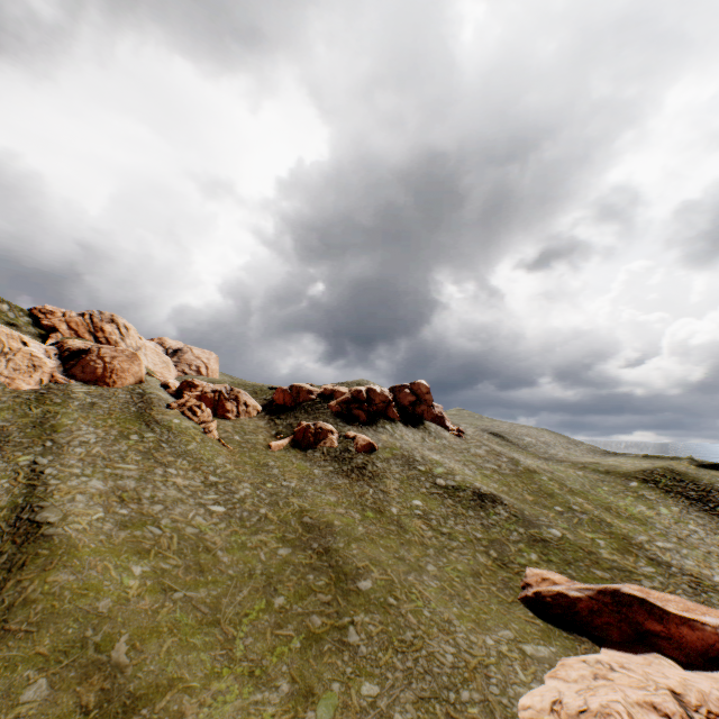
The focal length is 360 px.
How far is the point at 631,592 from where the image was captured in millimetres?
27375

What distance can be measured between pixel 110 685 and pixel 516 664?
22609mm

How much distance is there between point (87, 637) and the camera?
1880 centimetres

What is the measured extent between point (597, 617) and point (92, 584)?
3471cm

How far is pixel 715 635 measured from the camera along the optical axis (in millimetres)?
25156

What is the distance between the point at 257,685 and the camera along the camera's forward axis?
61.9ft

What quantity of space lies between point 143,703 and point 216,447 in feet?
91.0

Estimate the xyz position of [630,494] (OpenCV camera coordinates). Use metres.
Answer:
(38.39, 19.16, 50.88)

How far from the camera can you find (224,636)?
21125 millimetres

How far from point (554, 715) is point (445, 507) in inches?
838

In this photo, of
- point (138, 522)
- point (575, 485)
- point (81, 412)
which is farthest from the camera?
point (575, 485)

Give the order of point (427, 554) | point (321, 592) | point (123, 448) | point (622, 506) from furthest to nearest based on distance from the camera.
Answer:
point (622, 506), point (123, 448), point (427, 554), point (321, 592)

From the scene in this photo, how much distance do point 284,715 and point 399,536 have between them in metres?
17.6

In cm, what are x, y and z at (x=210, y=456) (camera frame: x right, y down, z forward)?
(-1692, 1105, 4088)

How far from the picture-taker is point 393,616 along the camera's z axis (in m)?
24.2

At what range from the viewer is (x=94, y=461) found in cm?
3294

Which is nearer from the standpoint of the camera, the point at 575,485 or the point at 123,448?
the point at 123,448

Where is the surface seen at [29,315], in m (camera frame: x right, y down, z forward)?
(-57.52, -7.74, 62.72)

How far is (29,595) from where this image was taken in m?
19.8

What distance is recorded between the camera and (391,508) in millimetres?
38125

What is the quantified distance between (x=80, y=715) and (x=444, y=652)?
18749mm

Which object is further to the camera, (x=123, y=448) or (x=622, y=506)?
(x=622, y=506)
